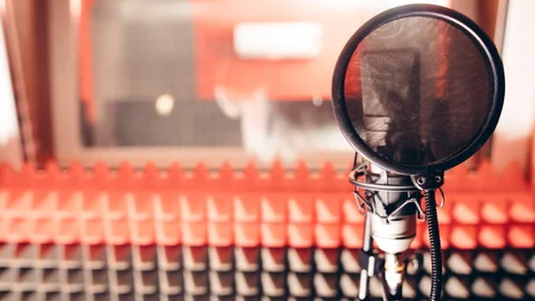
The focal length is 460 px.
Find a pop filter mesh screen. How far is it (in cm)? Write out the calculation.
Position in the image: (418, 91)
Opposite edges: (394, 162), (442, 20)
Size in the image = sqrt((442 - 394)^2 + (162 - 20)^2) = 150 px
Real size: about 13.9 cm
Distance = focal length * real size / size in the image = 460 * 13.9 / 150 = 42.6 cm
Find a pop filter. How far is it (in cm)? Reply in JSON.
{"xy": [412, 131], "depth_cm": 43.3}
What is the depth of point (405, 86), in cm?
42.7
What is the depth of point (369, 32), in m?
0.412
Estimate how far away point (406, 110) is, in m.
0.430
